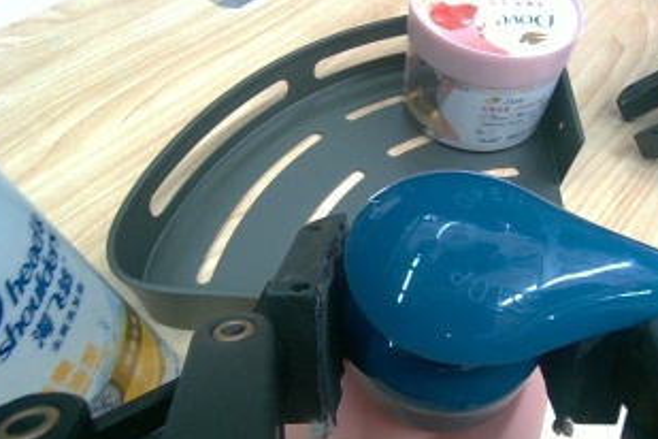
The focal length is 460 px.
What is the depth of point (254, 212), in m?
0.255
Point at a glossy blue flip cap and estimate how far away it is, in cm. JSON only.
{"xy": [490, 278], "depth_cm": 7.6}
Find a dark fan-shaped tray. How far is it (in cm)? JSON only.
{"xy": [305, 139], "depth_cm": 28.7}
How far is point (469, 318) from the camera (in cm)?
7.4
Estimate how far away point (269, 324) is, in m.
0.075
